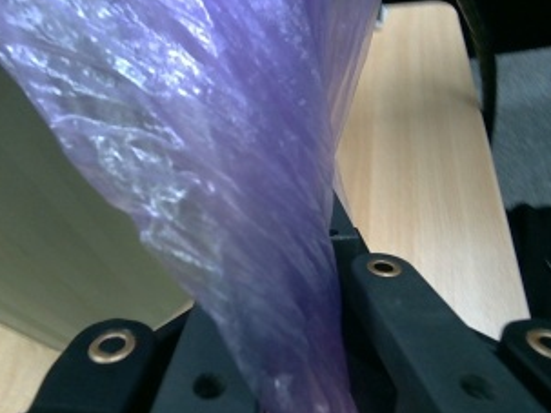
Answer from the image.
[request] Estimate how far from the lens pixel 139,22 is.
[reply] Approx. 6.5 cm
[request] Pixel 15,175 closer than 30 cm to the lens?
[reply] Yes
[request] distance from camera to pixel 440,246?
[reply] Approx. 24.7 cm
[request] Which object has the greater depth, pixel 260,301 or pixel 90,262?
[reply] Pixel 90,262
[request] From the camera, how far is pixel 420,308?
[reply] Approx. 6.7 cm
